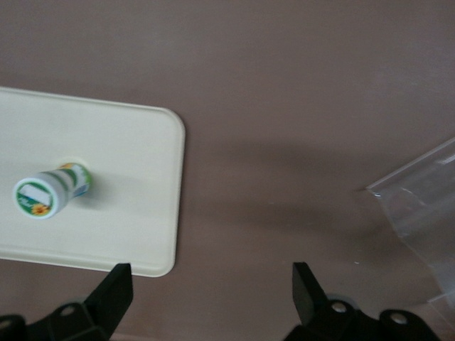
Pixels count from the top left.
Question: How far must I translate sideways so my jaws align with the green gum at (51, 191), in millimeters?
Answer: 206 millimeters to the left.

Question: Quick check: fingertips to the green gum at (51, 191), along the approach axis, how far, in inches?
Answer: Approximately 6.7 inches.

